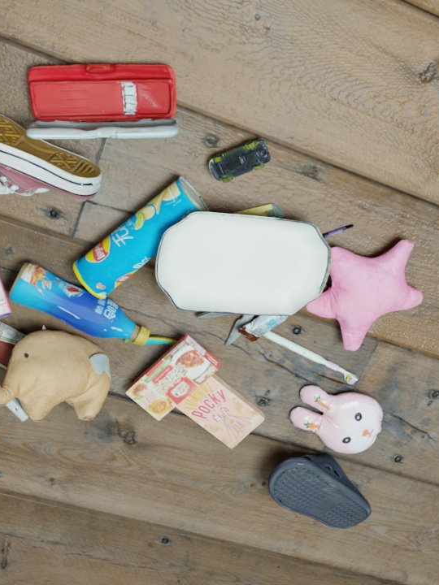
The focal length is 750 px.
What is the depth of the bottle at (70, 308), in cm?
115.0
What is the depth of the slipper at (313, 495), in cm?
134.5
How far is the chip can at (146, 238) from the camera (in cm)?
110.9
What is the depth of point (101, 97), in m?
0.961
